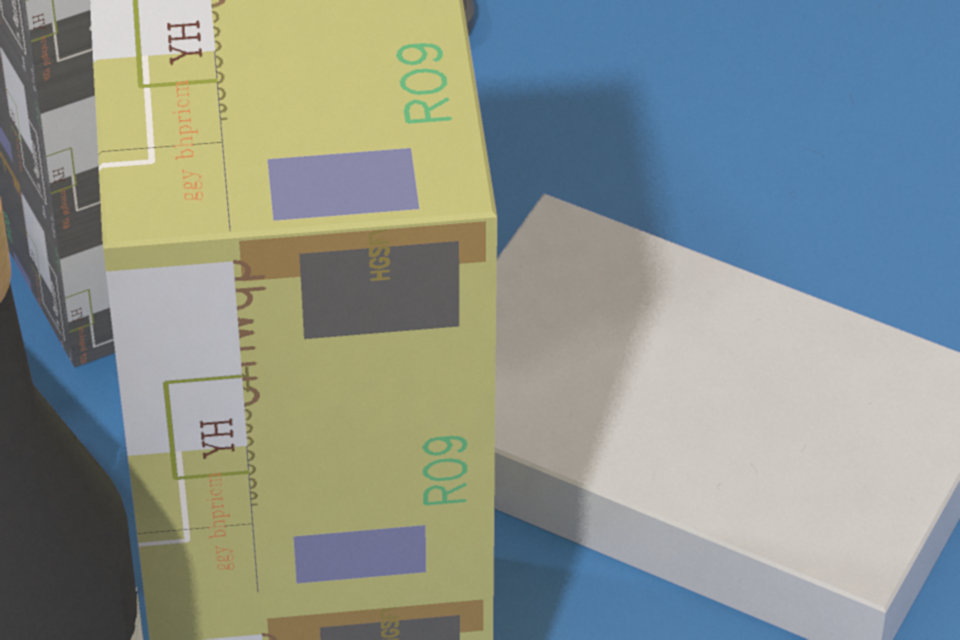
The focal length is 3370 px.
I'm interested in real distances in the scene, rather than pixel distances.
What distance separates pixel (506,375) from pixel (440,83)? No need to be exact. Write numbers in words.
nineteen centimetres
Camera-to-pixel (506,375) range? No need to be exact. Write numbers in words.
eighty-three centimetres
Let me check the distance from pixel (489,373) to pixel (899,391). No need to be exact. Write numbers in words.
nineteen centimetres
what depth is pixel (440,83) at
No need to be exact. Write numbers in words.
sixty-five centimetres
